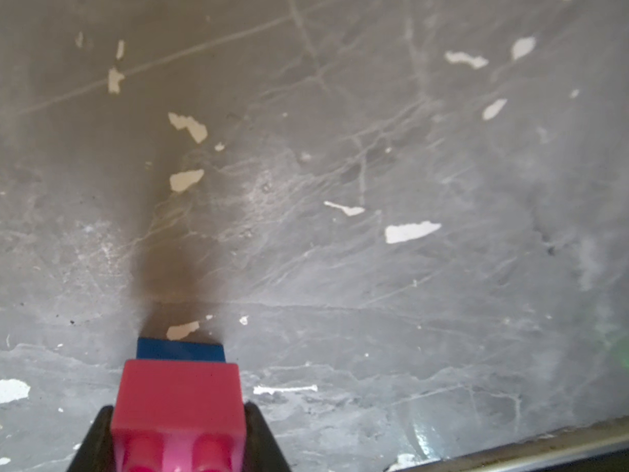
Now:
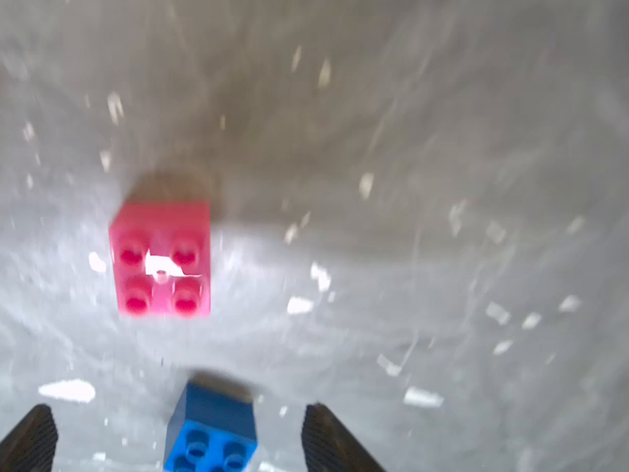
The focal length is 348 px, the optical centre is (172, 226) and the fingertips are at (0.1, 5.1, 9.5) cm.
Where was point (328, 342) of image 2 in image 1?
[249, 209]
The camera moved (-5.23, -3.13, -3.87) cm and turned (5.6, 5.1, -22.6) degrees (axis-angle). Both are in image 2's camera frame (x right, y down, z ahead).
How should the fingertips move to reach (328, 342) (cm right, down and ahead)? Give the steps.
Match in image 1: (249, 209)
Lens distortion: small
Without the rotation = (249, 209) rotated by (-5.6, -5.1, 22.6) degrees = (212, 267)
Disparity in x = 212 - 328 = -116 px
Pixels from centre = 212 - 172 = 40 px
Depth = (focal length × move right - pixels from centre × move ahead) / disparity = (348 × (-5.23) - 40 × (-3.87)) / (-116) = (-1820.04 - (-154.8)) / (-116) = -1665.24 / (-116) = 14.4 cm
Right of the camera ≈ 6.4 cm
Down from the camera ≈ 4.4 cm
From the fingertips = (right, down, depth) - fingertips = (6.4, 4.4, 14.4) - (0.1, 5.1, 9.5) = (6.3, -0.7, 4.9) cm
Would closing now pinch that exact spot? no
